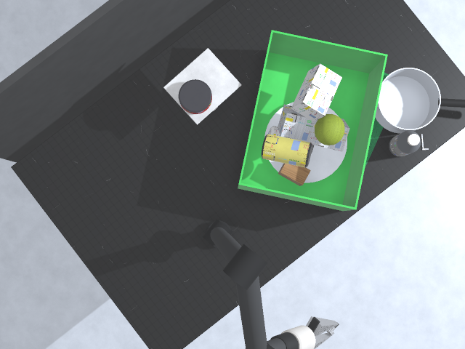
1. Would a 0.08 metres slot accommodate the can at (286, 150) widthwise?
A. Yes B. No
A
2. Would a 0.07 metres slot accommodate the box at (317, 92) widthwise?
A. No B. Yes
A
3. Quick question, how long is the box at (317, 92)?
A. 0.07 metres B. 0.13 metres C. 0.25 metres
B
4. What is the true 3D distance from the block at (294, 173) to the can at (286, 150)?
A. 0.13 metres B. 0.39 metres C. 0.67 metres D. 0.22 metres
A
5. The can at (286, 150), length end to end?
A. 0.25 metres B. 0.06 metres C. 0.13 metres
C
